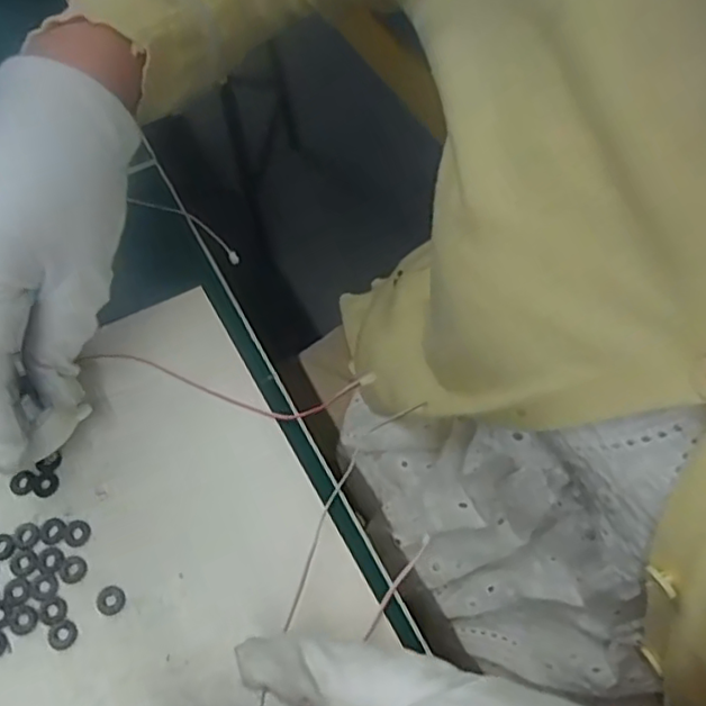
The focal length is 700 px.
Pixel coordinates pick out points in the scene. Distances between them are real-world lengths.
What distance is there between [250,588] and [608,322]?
0.512 feet

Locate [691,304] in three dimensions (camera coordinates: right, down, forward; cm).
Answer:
(9.7, -1.4, 21.4)

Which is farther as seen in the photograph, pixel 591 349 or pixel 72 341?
pixel 72 341

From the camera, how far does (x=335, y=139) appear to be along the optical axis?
4.570 ft

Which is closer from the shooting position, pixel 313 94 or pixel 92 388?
pixel 92 388

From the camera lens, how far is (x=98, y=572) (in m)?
0.256

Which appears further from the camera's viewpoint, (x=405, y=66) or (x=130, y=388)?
(x=405, y=66)

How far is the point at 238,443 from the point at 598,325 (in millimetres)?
145

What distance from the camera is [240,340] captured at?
319 millimetres

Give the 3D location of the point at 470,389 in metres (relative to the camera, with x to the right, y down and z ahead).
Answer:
(0.047, 0.015, 0.293)

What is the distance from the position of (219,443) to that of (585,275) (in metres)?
0.154

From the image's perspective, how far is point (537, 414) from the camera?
0.877ft

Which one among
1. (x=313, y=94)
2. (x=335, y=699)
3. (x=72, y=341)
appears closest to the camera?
(x=335, y=699)

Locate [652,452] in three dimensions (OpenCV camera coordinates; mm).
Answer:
(97, 33, 238)

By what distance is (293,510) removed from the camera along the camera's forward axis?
0.270 meters

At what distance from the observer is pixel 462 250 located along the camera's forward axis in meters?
0.273

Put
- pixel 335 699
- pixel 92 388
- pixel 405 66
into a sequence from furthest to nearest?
pixel 405 66 → pixel 92 388 → pixel 335 699

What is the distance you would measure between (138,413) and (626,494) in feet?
0.635

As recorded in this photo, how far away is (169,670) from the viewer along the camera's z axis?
9.41 inches

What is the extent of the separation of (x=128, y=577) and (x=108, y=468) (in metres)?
0.048

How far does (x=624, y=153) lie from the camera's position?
21.9cm

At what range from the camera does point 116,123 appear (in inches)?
10.57

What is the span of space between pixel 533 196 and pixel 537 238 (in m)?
0.014
